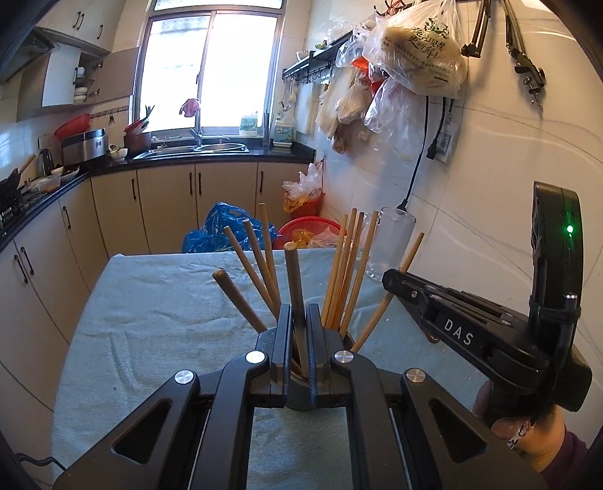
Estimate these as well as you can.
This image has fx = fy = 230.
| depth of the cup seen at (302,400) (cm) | 22 |
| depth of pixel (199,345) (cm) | 29 |
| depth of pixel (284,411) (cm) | 23 |
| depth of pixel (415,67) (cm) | 36 |
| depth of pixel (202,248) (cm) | 73 |
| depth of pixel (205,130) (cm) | 155 |
